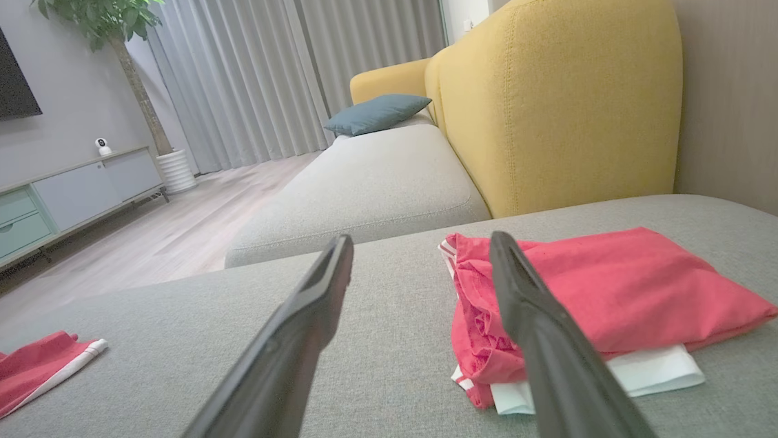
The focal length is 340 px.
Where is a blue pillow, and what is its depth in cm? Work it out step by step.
Position in the image: (371, 116)
Edge pixels: (332, 130), (425, 97)
Span in pixels = √((425 − 332)² + (130 − 97)²) = 99 px
Physical span ≈ 53.5 cm
Distance from the camera = focal length × physical span / span in pixels = 340 × 53.5 / 99 = 183.7 cm
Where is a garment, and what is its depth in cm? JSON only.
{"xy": [647, 299], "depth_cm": 23.0}
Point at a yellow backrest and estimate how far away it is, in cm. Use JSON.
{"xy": [558, 87], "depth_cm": 51.1}
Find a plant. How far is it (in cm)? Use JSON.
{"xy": [99, 1], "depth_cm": 254.2}
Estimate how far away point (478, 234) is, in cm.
44.4
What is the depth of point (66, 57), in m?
2.448
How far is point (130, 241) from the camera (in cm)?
203.6
